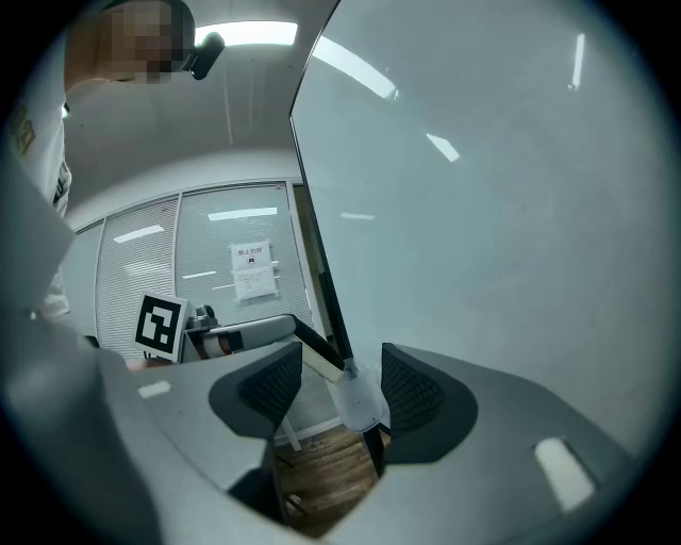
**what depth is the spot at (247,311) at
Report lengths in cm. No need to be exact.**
108

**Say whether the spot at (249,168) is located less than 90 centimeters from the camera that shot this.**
no

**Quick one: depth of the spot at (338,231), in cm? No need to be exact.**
26

